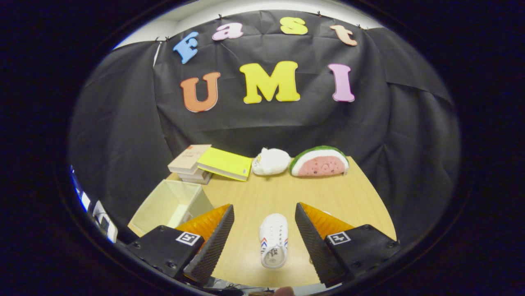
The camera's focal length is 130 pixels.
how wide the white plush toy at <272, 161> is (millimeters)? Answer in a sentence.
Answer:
For the white plush toy at <272, 161>, the width is 181 millimeters.
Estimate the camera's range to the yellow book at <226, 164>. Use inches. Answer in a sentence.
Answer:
The yellow book at <226, 164> is at a depth of 25.1 inches.
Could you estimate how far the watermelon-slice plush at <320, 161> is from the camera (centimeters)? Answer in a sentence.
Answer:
The watermelon-slice plush at <320, 161> is at a depth of 56.9 centimeters.
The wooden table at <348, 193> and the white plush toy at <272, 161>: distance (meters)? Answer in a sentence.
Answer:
The 3D distance between the wooden table at <348, 193> and the white plush toy at <272, 161> comes to 0.390 meters.
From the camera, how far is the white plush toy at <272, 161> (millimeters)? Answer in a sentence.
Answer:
Seen from the camera, the white plush toy at <272, 161> lies at a depth of 612 millimeters.
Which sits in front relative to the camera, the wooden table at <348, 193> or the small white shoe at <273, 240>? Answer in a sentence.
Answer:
In the comparison between the wooden table at <348, 193> and the small white shoe at <273, 240>, the closer to the camera is the small white shoe.
